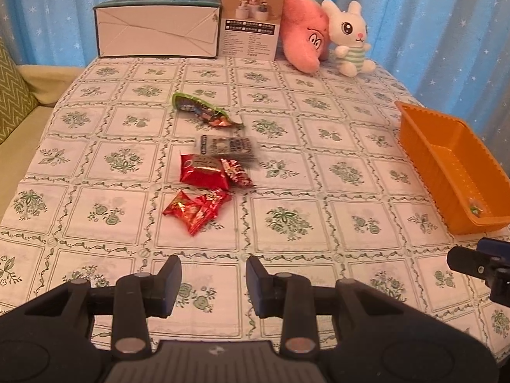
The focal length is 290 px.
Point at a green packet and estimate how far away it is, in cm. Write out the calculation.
Pixel: (211, 115)
Edges: (172, 96), (234, 126)
Size in the image = √((234 - 172)² + (126 - 96)²) = 69 px
Real size ≈ 10.1 cm
Distance = focal length · real size / size in the image = 290 · 10.1 / 69 = 42.4 cm
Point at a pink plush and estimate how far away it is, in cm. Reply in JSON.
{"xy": [304, 30], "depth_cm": 56.7}
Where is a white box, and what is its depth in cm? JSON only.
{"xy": [133, 25], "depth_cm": 52.9}
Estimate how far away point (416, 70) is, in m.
0.772
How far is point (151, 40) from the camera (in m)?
0.556
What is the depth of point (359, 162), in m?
0.393
